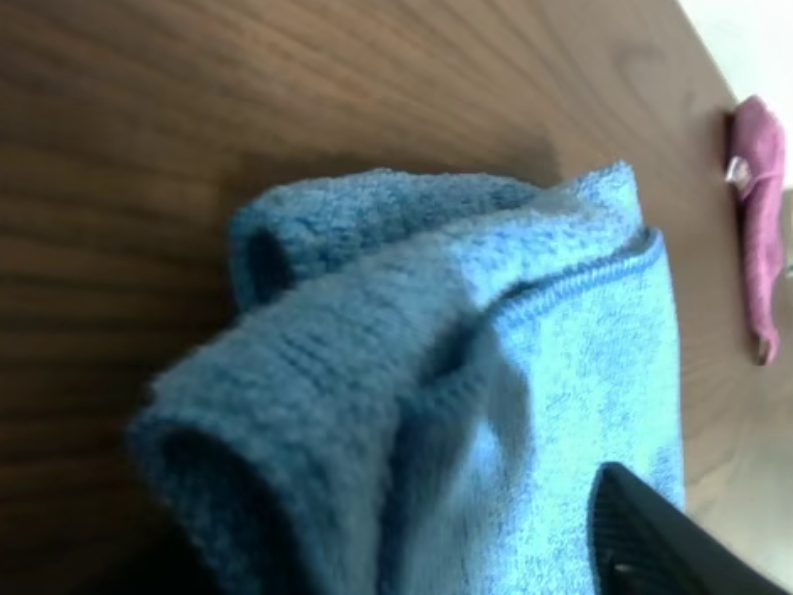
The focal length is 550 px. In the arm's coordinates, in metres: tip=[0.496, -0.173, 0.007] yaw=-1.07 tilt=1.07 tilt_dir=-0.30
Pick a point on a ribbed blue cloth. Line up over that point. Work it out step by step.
Ribbed blue cloth: pixel (376, 440)
Spot straight below the gripper: (432, 486)
Offset right in the image: about -0.022 m
Offset up in the image: about 0.009 m
Image right, in the arm's axes = (cos(yaw), sin(yaw)) = (cos(-1.07), sin(-1.07)) = (0.480, -0.877)
Image up, in the arm's axes = (-sin(yaw), cos(yaw)) = (0.877, 0.480)
Move = offset right * image right + offset up * image up = -0.022 * (0.480, -0.877) + 0.009 * (0.877, 0.480) = (-0.003, 0.024) m
New position = tip + move = (0.496, -0.173) + (-0.003, 0.024) = (0.493, -0.149) m
Distance to move = sqrt((-0.003)^2 + 0.024^2) = 0.024 m
Lined up before moving (within 0.02 m)? 0.024 >= 0.02, so no
